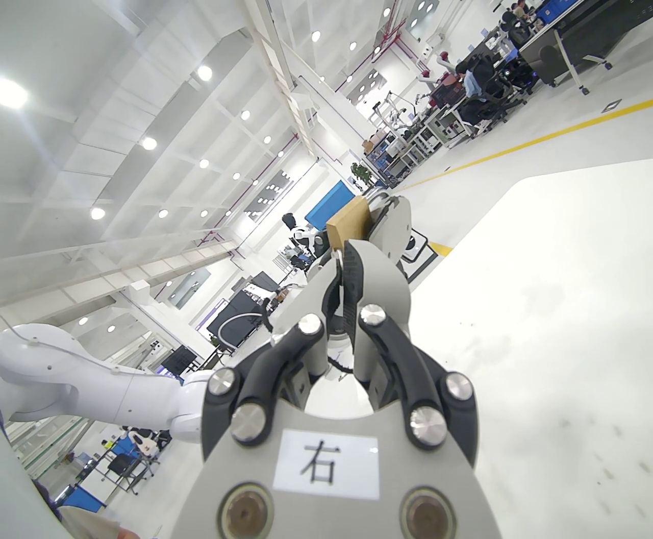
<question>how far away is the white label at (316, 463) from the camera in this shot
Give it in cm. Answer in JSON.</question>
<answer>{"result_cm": 5.0}</answer>
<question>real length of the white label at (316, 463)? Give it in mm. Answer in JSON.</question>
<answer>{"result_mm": 22}</answer>
